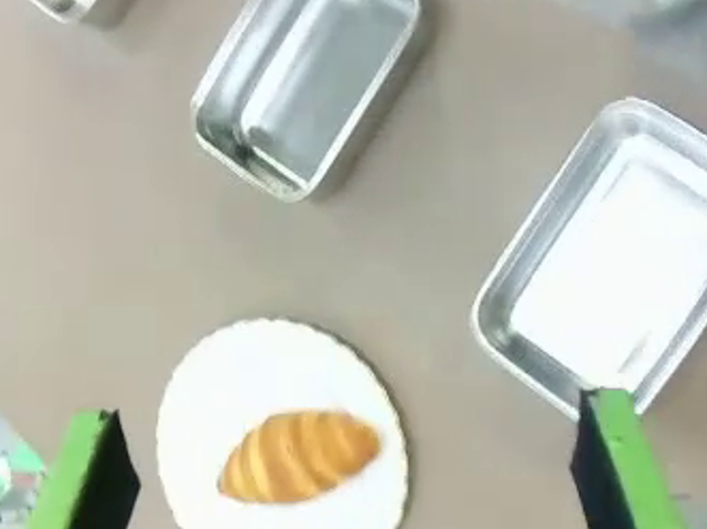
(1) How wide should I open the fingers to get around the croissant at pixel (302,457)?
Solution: That'd be about 6.4 cm.
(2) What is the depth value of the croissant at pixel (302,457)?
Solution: Estimated at 51.0 cm.
